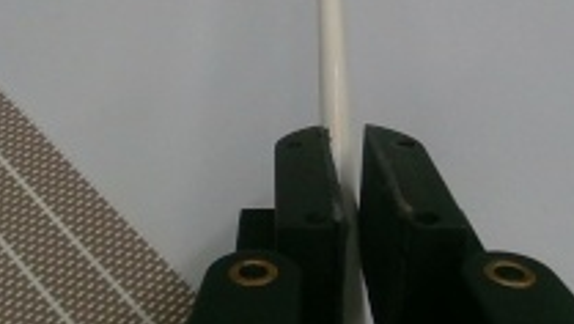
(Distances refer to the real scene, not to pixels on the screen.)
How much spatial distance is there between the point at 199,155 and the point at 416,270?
9.8 cm

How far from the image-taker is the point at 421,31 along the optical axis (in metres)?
0.194

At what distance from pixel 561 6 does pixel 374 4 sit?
2.59 inches

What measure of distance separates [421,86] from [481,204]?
0.042m

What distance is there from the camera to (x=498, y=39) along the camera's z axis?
0.194 meters

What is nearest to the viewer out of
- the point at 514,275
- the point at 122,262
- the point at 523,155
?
the point at 514,275

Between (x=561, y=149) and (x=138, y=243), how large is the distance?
0.122 metres

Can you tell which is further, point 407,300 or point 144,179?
point 144,179

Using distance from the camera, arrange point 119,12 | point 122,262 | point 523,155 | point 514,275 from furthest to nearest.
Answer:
point 119,12 → point 523,155 → point 122,262 → point 514,275

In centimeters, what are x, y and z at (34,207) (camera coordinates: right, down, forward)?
(-6.5, 1.1, 15.3)

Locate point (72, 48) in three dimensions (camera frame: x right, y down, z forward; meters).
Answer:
(-0.066, -0.035, 0.183)

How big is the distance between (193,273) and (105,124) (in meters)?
0.052

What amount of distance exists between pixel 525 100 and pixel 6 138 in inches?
5.98

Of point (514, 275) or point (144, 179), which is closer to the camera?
point (514, 275)

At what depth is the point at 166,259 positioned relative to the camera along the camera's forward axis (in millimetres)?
149

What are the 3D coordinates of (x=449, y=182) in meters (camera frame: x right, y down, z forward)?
(0.045, 0.006, 0.165)

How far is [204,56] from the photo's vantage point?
183mm

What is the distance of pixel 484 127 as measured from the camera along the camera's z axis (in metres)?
0.175

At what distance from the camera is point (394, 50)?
0.189 meters

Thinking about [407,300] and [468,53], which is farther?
[468,53]

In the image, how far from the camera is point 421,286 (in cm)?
7.8

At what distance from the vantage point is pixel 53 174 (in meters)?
0.159

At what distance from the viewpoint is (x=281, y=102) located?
0.176m
